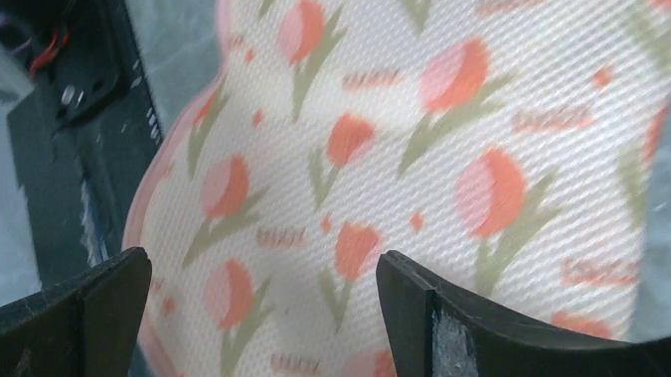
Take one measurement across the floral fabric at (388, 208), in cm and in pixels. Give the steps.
Actual size ≈ 19.8 cm
Opposite edges: (131, 208), (644, 208)
Size in pixels = 644 - 131 = 513 px
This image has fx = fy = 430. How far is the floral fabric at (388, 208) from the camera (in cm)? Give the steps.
Depth = focal length × actual size / size in pixels = 430 × 19.8 / 513 = 16.6 cm
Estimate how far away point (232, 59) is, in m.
0.200
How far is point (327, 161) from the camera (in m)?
0.178
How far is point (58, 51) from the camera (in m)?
0.301
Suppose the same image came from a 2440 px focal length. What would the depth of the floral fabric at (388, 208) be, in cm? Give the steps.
Depth = focal length × actual size / size in pixels = 2440 × 19.8 / 513 = 94.2 cm
